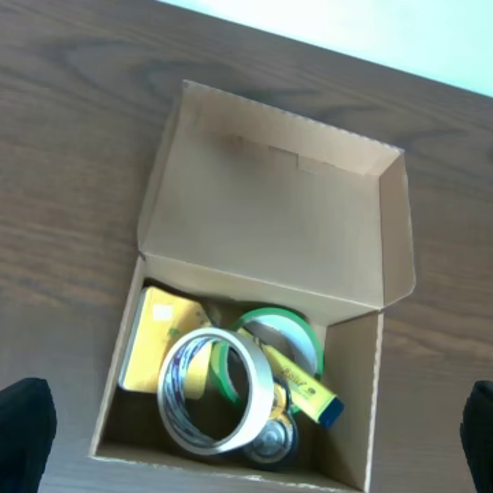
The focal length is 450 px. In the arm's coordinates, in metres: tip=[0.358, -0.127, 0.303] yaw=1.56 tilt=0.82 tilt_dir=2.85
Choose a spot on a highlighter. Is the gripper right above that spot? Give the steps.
Highlighter: pixel (317, 401)
Going straight down, the gripper lands at: (152, 395)
Offset right in the picture ≈ 0.123 m
Offset up in the picture ≈ -0.003 m
Picture right, in the arm's axes = (cos(yaw), sin(yaw)) = (cos(1.56), sin(1.56)) = (0.011, 1.000)
Picture up, in the arm's axes = (-sin(yaw), cos(yaw)) = (-1.000, 0.011)
Move = offset right × picture right + offset up × picture up = 0.123 × (0.011, 1.000) + (-0.003) × (-1.000, 0.011) = (0.004, 0.123) m
Target = tip + move = (0.358, -0.127) + (0.004, 0.123) = (0.362, -0.004) m
Distance to move = √(0.004² + 0.123²) = 0.123 m
Lined up (within 0.02 m)? 0.123 ≥ 0.02, so no
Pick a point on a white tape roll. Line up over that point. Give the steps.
White tape roll: pixel (189, 437)
Going straight down, the gripper lands at: (152, 395)
Offset right in the picture ≈ 0.028 m
Offset up in the picture ≈ -0.029 m
Picture right, in the arm's axes = (cos(yaw), sin(yaw)) = (cos(1.56), sin(1.56)) = (0.011, 1.000)
Picture up, in the arm's axes = (-sin(yaw), cos(yaw)) = (-1.000, 0.011)
Move = offset right × picture right + offset up × picture up = 0.028 × (0.011, 1.000) + (-0.029) × (-1.000, 0.011) = (0.029, 0.028) m
Target = tip + move = (0.358, -0.127) + (0.029, 0.028) = (0.387, -0.099) m
Distance to move = √(0.029² + 0.028²) = 0.040 m
Lined up already (within 0.02 m)? 0.040 ≥ 0.02, so no
